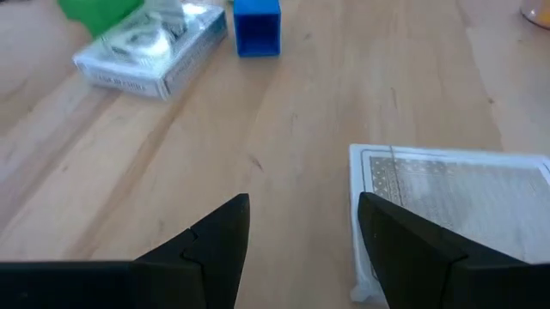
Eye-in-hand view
> i need the depth for the point at (5, 120)
It's about 6.5 inches away.
> i need the depth for the point at (292, 41)
It's about 8.3 inches away.
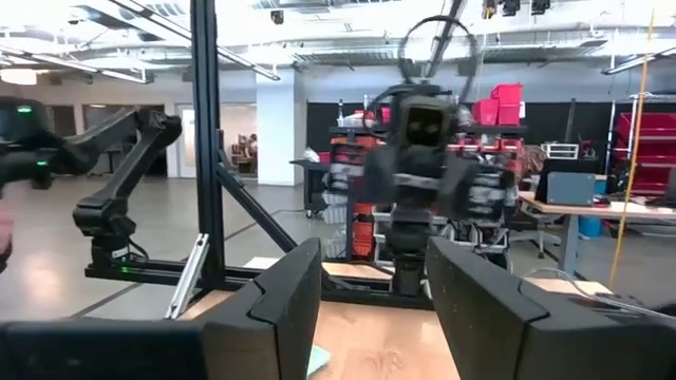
> i need the depth for the point at (562, 62)
It's about 170.9 inches away.
> i need the depth for the point at (67, 119)
It's about 195.5 inches away.
